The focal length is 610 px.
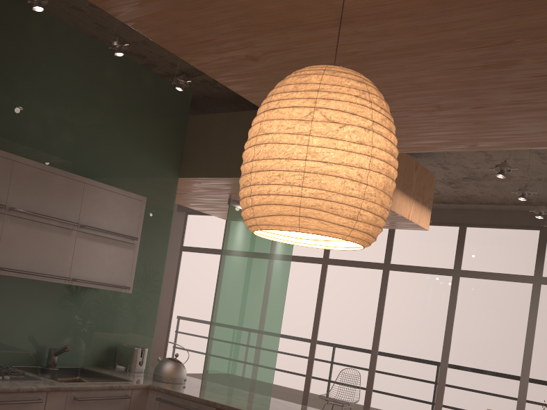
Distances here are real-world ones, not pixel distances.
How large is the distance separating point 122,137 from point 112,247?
1030mm

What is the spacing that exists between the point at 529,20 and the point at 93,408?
10.8 ft

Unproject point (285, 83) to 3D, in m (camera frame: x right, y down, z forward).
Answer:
(0.03, -0.30, 1.60)

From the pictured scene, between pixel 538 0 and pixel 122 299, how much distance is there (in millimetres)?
3783

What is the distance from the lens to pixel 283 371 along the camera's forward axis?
376 inches

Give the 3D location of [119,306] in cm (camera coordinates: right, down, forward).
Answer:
(-128, 84, 499)

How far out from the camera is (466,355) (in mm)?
8121

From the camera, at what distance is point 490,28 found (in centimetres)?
257

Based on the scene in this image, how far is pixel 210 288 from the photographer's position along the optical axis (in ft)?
35.2

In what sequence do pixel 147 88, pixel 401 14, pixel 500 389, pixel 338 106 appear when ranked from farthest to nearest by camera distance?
pixel 500 389 > pixel 147 88 > pixel 401 14 > pixel 338 106

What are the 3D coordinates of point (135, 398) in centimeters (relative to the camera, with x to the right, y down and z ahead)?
(-98, 137, 420)

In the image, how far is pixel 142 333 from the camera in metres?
5.22

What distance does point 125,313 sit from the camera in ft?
16.6

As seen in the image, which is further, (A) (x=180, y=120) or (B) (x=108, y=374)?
(A) (x=180, y=120)

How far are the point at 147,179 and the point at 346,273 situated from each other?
4815 millimetres

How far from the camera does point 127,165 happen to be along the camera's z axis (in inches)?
199

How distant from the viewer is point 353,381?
29.1 ft

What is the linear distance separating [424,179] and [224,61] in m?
3.51

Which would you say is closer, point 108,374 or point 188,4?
point 188,4

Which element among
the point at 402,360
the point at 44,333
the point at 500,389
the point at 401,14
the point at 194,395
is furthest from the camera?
the point at 402,360

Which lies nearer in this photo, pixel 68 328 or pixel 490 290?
pixel 68 328

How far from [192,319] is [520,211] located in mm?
5684

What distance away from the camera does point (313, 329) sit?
9.42 metres
